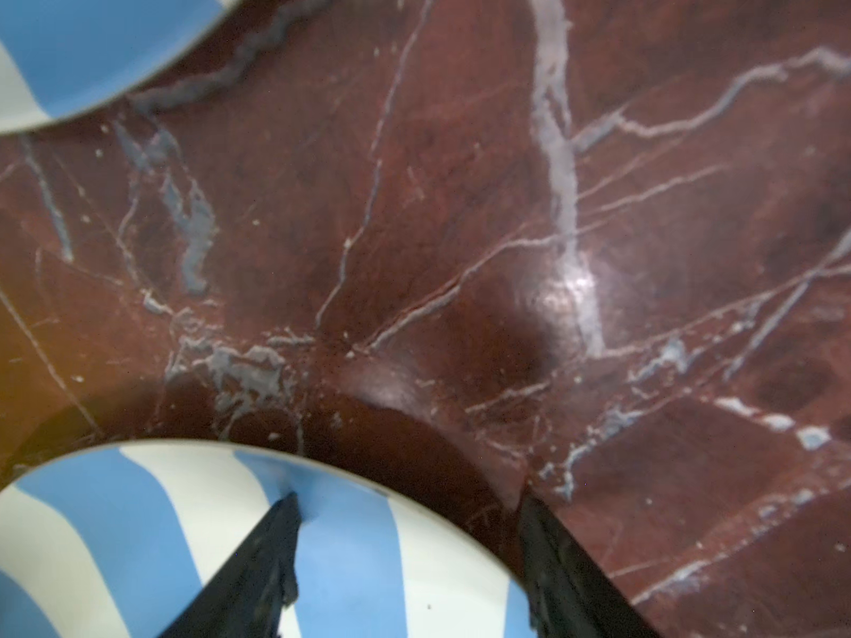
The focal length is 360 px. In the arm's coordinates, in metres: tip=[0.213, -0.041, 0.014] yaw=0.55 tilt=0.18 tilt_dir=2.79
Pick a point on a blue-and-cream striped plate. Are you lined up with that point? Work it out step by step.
Blue-and-cream striped plate: at (100, 543)
Going straight down, the gripper lands at: (401, 513)
Offset right in the image: about -0.092 m
Offset up in the image: about -0.020 m
Image right, in the arm's axes = (cos(yaw), sin(yaw)) = (cos(0.55), sin(0.55)) = (0.853, 0.523)
Image up, in the arm's axes = (-sin(yaw), cos(yaw)) = (-0.523, 0.853)
Move = offset right * image right + offset up * image up = -0.092 * (0.853, 0.523) + (-0.020) * (-0.523, 0.853) = (-0.068, -0.065) m
New position = tip + move = (0.213, -0.041) + (-0.068, -0.065) = (0.145, -0.106) m
Distance to move = sqrt((-0.068)^2 + (-0.065)^2) = 0.094 m
Lined up (within 0.02 m)? 0.094 >= 0.02, so no
